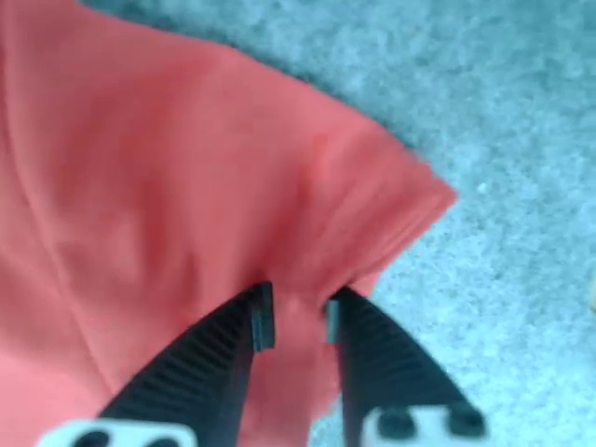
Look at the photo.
Please report the distance between the lens and the surface at (264, 134). Use millimetres.
97 mm
What's the depth to the surface at (446, 101) in millimetres?
101 mm
Checking: how far is the surface at (412, 413) from my camera right now in millimetres?
78 mm
Looking at this photo, would you say the surface at (388, 281) is nearer to the camera than the surface at (385, 129)? Return a boolean.
False
Report the depth value at the surface at (158, 253). Use millimetres.
108 mm
